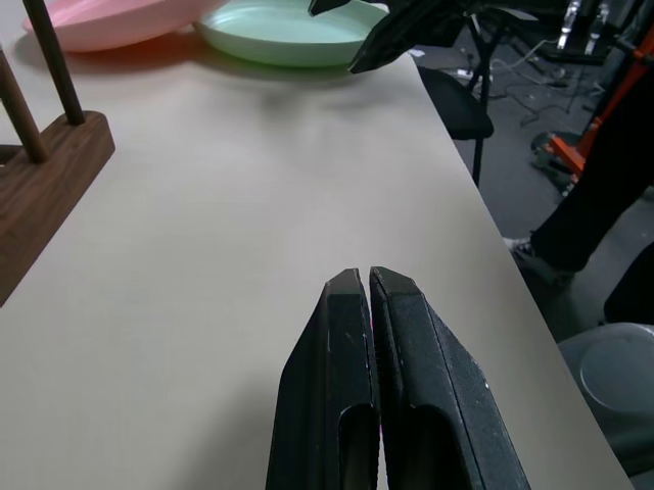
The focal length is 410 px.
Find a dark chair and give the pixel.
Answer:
[454,101]

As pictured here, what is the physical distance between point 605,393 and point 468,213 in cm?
20.3

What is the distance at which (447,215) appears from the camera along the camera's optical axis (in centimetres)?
20.1

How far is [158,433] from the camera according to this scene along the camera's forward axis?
0.114 meters

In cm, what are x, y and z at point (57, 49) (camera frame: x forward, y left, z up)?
(17.4, 11.8, 8.7)

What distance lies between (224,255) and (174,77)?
0.204 metres

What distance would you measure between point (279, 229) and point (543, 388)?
11.9 cm

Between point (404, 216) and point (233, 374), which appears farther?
point (404, 216)

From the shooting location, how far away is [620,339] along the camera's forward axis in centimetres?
30.1

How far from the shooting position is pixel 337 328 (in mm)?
72

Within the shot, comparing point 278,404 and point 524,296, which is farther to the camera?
point 524,296

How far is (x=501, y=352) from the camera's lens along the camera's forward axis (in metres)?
0.144

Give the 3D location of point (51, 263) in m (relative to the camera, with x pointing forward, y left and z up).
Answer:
(0.160, 0.110, -0.007)

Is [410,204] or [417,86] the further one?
[417,86]

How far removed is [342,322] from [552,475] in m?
0.089

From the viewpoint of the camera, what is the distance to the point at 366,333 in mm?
71

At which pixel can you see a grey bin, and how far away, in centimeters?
(613, 378), 29.2 centimeters

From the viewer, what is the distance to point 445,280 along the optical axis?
0.169 meters

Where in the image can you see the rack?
[51,174]

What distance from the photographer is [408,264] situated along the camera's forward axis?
173 millimetres
